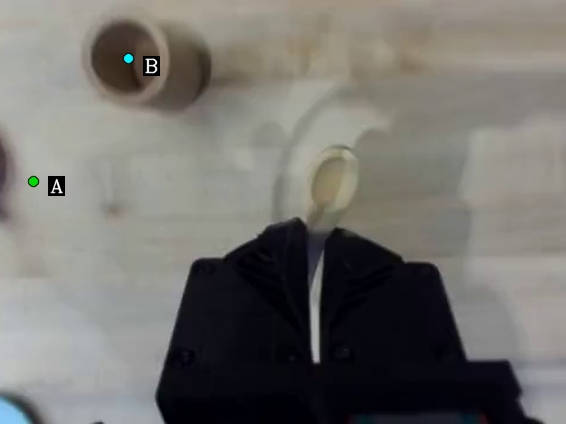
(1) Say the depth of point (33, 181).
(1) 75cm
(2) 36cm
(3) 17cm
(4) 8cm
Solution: (2)
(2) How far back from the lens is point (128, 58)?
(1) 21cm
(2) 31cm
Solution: (2)
